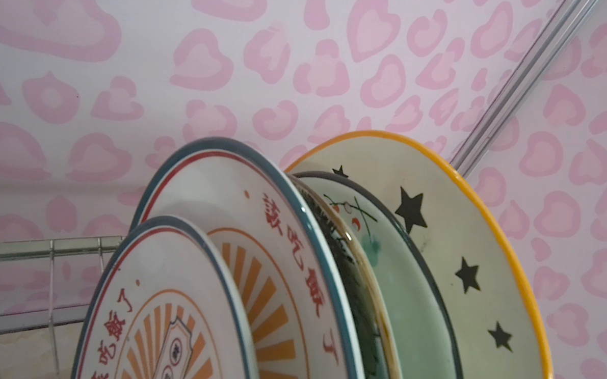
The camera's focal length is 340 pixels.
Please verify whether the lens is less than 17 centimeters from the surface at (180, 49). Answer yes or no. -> No.
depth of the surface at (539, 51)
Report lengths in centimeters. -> 50.4 centimeters.
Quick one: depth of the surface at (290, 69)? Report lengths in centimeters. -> 42.7 centimeters.
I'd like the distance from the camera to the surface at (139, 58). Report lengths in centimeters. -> 37.4 centimeters.
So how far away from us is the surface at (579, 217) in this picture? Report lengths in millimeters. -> 466 millimeters.
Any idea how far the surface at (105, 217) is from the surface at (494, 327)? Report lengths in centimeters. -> 47.4 centimeters.
